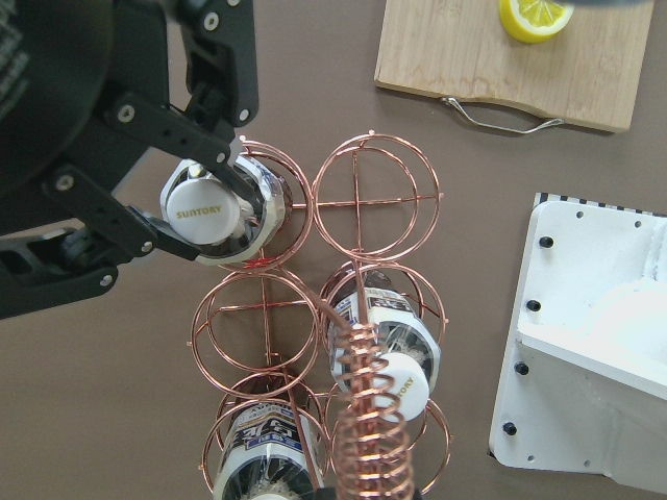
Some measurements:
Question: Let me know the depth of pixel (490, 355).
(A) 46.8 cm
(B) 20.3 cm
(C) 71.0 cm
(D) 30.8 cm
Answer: (A) 46.8 cm

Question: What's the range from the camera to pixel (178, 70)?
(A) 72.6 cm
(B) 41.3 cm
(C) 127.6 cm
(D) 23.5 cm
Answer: (B) 41.3 cm

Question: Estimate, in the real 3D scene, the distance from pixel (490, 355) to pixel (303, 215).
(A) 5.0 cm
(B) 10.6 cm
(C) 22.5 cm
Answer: (C) 22.5 cm

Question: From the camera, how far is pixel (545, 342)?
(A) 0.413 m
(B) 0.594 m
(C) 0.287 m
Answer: (A) 0.413 m

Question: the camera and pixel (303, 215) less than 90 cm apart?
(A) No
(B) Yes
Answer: (B) Yes

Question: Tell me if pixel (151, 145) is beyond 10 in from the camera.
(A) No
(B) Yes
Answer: (A) No

